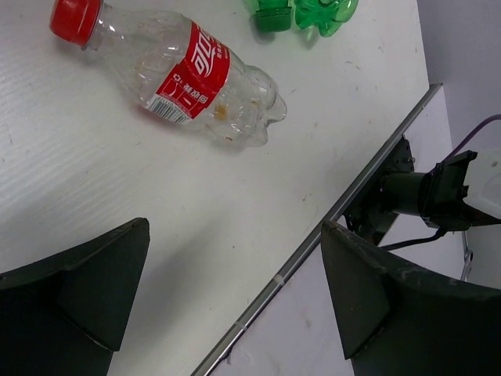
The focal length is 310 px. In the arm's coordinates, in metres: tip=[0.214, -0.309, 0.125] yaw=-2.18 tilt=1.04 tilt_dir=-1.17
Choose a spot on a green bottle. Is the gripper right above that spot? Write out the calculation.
Green bottle: pixel (274, 16)
Spot straight below the gripper: (140, 205)
Gap right in the image ≈ 0.108 m
Gap up in the image ≈ 0.161 m
Image right, in the arm's axes = (cos(yaw), sin(yaw)) = (cos(-2.18), sin(-2.18)) = (-0.572, -0.820)
Image up, in the arm's axes = (-sin(yaw), cos(yaw)) = (0.820, -0.572)
Move = gap right · image right + gap up · image up = 0.108 · (-0.572, -0.820) + 0.161 · (0.820, -0.572) = (0.070, -0.181) m
New position = tip + move = (0.214, -0.309) + (0.070, -0.181) = (0.284, -0.490) m
Distance to move = √(0.070² + (-0.181)²) = 0.194 m
Lined up (within 0.02 m)? 0.194 ≥ 0.02, so no
